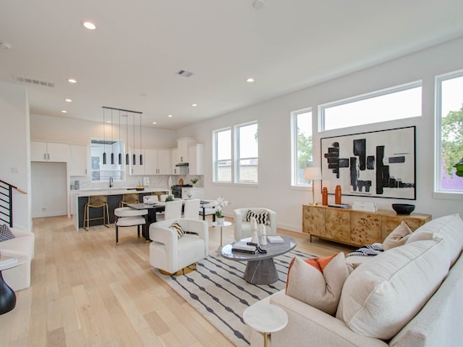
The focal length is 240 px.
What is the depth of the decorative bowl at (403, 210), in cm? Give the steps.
Edges: (392, 207), (415, 208)
Actual size ≈ 34.0 cm
Size in the image = √((415 - 392)² + (208 - 207)²) = 23 px
Depth = focal length × actual size / size in the image = 240 × 34.0 / 23 = 354.8 cm
